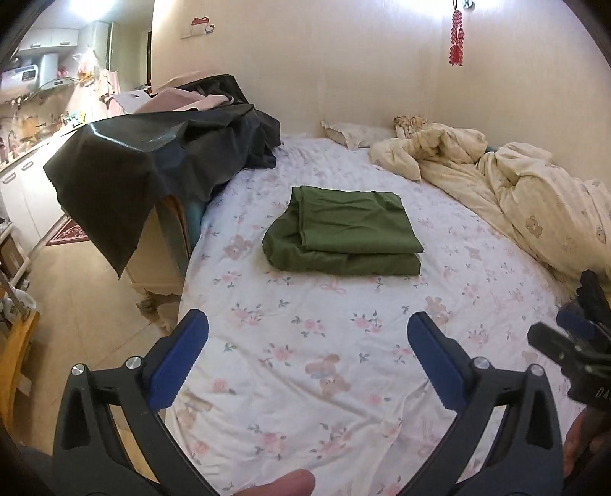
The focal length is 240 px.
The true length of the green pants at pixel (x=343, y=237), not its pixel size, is 311 millimetres.
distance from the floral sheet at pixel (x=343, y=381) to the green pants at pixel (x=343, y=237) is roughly 269 millimetres
